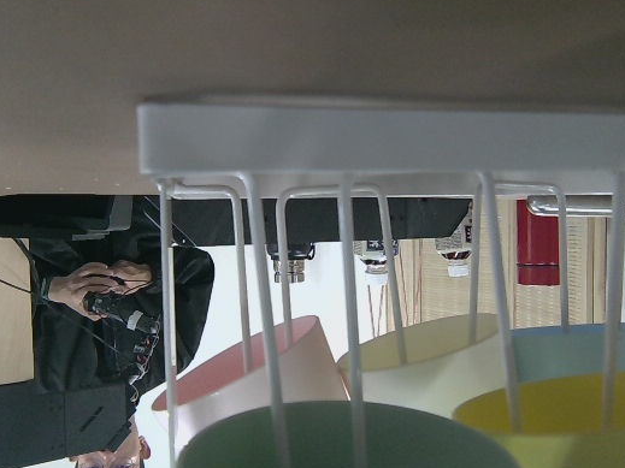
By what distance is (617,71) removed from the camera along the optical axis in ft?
0.333

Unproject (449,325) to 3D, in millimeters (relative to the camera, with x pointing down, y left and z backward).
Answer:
(44, -66, -267)

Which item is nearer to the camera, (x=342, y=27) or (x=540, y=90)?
(x=342, y=27)

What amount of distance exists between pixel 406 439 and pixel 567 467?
0.044 meters

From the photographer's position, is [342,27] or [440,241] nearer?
[342,27]

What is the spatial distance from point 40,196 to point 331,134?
416mm

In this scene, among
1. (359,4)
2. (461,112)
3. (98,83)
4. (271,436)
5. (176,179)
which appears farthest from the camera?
(176,179)

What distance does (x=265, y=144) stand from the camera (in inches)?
4.69

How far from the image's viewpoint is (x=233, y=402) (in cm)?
19.5

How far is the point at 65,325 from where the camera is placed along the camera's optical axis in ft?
4.386

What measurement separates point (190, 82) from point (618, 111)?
0.331 feet

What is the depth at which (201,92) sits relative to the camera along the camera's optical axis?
0.368 ft

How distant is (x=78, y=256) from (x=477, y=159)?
1.331m

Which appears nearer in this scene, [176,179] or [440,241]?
[176,179]

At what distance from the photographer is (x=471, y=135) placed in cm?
12.9

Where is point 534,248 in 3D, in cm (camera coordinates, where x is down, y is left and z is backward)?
(2.0, -30.6, -76.9)

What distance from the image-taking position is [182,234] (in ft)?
1.642

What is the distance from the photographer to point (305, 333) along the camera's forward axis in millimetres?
215

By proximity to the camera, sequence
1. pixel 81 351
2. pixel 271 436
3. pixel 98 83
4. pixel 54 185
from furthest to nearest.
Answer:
pixel 81 351, pixel 54 185, pixel 271 436, pixel 98 83

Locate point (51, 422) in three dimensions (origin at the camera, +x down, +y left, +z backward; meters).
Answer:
(0.329, 0.454, -0.974)

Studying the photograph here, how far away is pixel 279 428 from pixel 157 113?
0.088 meters

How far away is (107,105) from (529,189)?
8.11 inches

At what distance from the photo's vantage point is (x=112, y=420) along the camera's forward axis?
102.6 centimetres
